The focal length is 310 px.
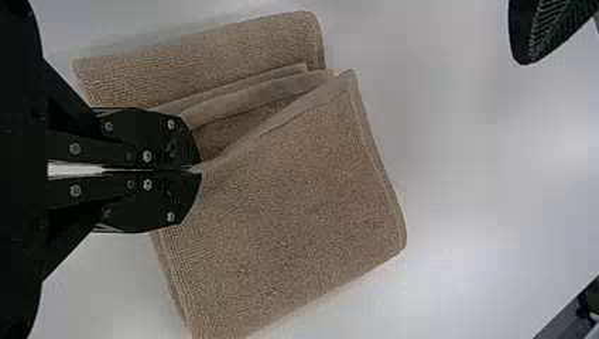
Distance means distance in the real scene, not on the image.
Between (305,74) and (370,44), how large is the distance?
0.10m

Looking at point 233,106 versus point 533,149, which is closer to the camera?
point 233,106

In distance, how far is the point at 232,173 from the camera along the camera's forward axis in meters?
0.21

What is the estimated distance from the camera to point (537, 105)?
14.33 inches

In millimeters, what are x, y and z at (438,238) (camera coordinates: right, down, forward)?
(139, 72, 316)

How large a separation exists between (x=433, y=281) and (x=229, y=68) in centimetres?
28.0

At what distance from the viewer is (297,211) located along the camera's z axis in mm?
232

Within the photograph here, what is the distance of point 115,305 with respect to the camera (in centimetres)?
22.5

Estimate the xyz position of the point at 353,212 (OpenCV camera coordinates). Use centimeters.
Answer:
(3.9, 3.5, 23.9)

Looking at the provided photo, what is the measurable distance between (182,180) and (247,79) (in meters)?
0.10

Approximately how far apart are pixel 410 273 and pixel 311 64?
221 millimetres

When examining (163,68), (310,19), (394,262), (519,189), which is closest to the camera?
(163,68)

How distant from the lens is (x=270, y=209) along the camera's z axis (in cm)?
22.7

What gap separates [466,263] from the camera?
32.6 centimetres

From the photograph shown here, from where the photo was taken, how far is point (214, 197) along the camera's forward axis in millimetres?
213

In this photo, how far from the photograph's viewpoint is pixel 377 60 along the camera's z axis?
0.30 metres

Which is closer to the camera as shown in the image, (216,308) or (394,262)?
(216,308)

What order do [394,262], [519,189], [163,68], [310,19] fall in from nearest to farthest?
[163,68] < [310,19] < [394,262] < [519,189]

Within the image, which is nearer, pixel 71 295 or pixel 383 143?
pixel 71 295

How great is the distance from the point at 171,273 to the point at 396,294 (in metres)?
0.21

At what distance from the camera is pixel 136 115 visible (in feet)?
0.48

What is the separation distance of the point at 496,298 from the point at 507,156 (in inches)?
6.30

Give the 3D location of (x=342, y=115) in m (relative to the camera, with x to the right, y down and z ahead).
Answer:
(0.030, -0.041, 0.239)
